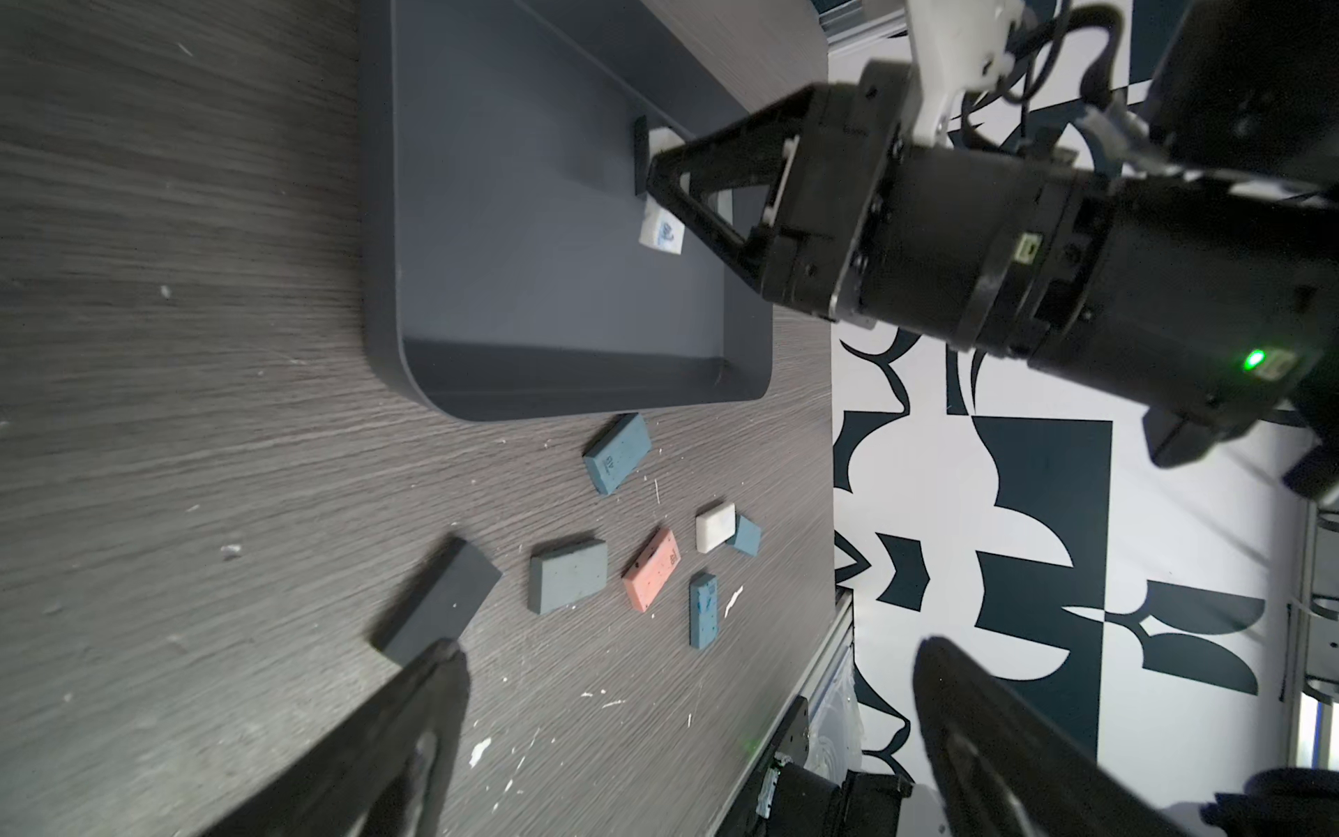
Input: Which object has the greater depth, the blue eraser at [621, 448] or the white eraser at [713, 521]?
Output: The white eraser.
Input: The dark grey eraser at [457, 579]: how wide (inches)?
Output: 1.0 in.
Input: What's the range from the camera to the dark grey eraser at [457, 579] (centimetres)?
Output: 19.0 cm.
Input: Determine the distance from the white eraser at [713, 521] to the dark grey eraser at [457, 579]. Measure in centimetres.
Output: 21.0 cm.
